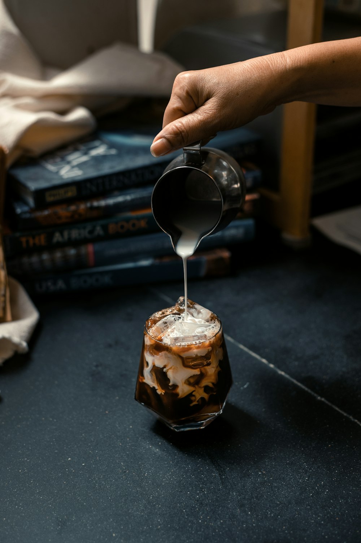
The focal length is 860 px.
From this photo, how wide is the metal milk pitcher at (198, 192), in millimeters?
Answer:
79 millimeters, roughly.
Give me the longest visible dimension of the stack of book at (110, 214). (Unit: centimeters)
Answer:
My estimate is 30.2 centimeters.
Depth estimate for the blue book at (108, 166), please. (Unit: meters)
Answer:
1.027 meters from the camera.
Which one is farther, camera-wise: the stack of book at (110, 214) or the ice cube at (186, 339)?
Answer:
The stack of book is the more distant one.
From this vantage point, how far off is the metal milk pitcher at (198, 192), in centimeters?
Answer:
It's about 82.6 centimeters away.
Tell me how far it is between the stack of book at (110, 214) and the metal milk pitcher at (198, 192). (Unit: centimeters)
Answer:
Estimated: 21.9 centimeters.
